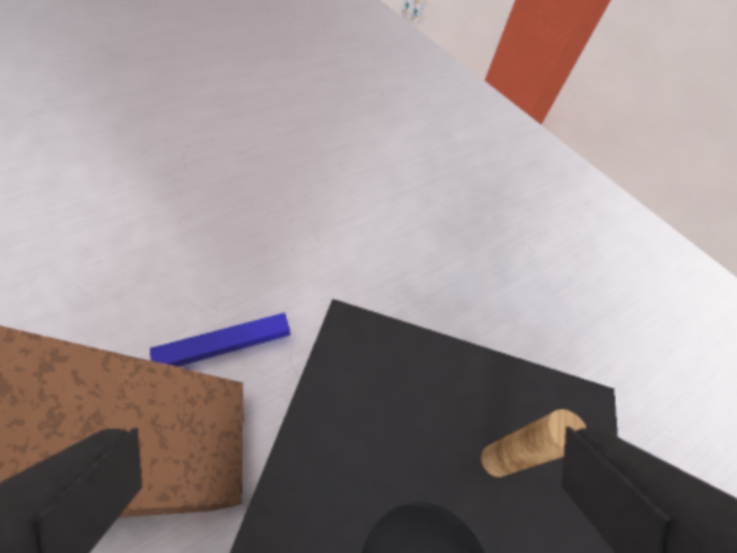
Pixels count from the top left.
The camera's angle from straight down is 35°.
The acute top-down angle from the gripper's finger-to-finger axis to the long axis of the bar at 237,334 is 20°.
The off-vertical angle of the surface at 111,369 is 40°.
